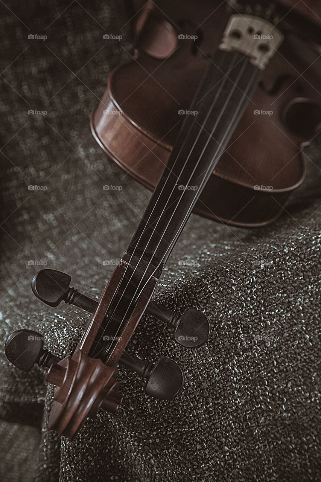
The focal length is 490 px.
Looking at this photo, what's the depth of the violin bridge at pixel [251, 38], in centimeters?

Looks like 34.3 cm.

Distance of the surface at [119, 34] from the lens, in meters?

Roughly 0.459 m.

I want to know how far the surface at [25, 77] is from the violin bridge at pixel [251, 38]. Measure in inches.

About 8.7 in apart.

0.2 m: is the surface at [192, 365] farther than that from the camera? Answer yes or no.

yes

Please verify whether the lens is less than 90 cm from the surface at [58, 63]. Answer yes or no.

yes

